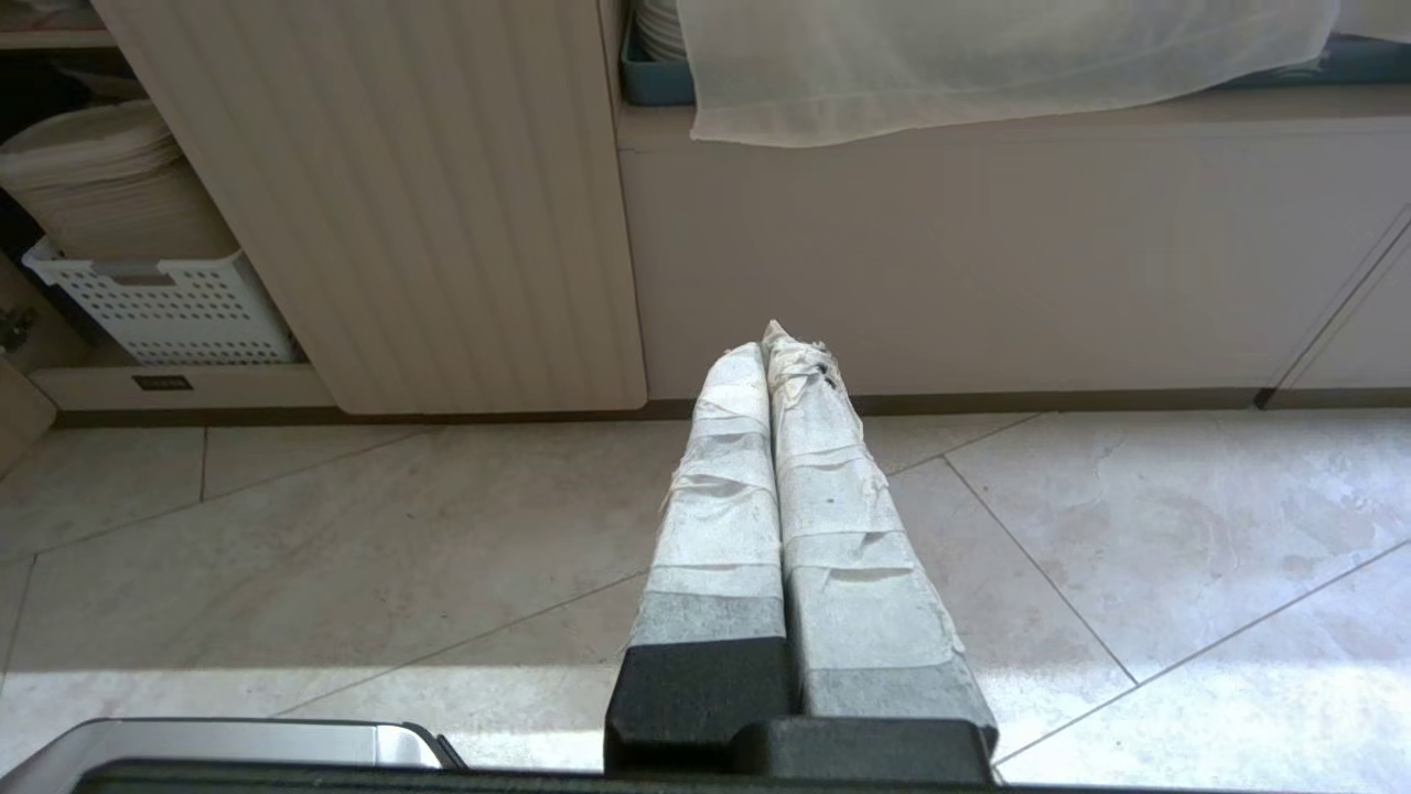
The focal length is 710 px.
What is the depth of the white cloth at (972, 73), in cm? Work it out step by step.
Real size ≈ 51.7 cm
Edge pixels: (692, 73), (1247, 73)
Size in pixels = 1247 - 692 = 555 px
Distance from the camera = focal length * real size / size in pixels = 710 * 51.7 / 555 = 66.1 cm
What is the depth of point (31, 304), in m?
0.908
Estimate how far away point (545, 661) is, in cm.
74.5
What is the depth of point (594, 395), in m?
0.897
